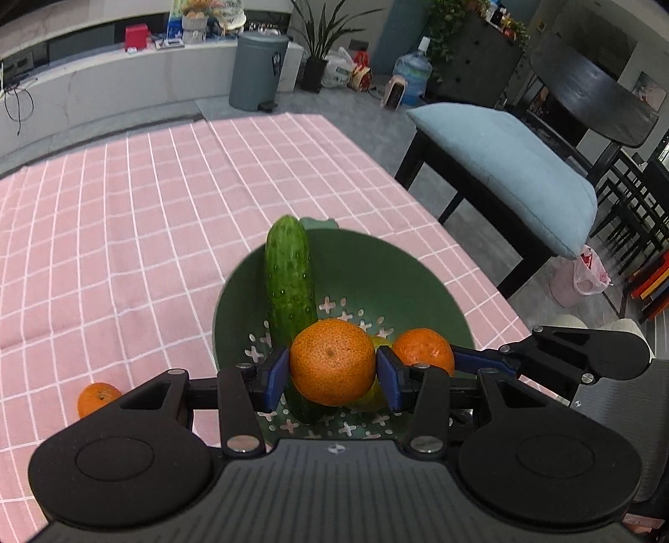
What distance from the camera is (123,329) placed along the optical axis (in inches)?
9.06

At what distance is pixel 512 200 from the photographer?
0.481 meters

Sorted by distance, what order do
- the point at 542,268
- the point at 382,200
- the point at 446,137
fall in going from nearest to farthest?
the point at 382,200 < the point at 446,137 < the point at 542,268

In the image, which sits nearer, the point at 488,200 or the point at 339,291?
the point at 339,291

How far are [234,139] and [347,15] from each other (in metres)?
1.637

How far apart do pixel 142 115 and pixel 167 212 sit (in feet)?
4.353

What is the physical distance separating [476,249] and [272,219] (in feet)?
3.389

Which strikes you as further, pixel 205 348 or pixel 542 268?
pixel 542 268

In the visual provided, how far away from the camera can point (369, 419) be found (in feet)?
0.822

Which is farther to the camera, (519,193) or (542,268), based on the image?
(542,268)

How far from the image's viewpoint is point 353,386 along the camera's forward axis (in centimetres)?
13.4

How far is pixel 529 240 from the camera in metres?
0.505

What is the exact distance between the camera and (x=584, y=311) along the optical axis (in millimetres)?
1151

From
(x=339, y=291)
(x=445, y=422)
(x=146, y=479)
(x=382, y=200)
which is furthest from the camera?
(x=382, y=200)

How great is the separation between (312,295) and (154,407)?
151 mm

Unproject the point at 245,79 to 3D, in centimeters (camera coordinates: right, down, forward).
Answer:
(-44.0, -96.4, 123.7)

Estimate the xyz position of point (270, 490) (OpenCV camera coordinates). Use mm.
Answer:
(-12, 38, 46)

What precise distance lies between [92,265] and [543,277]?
1540 millimetres

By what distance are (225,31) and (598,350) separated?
6.195ft

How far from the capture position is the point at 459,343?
0.784 ft

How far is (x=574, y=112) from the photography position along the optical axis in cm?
57.1

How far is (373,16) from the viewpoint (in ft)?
5.364

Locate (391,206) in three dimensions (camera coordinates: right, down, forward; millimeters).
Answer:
(81, -106, 446)
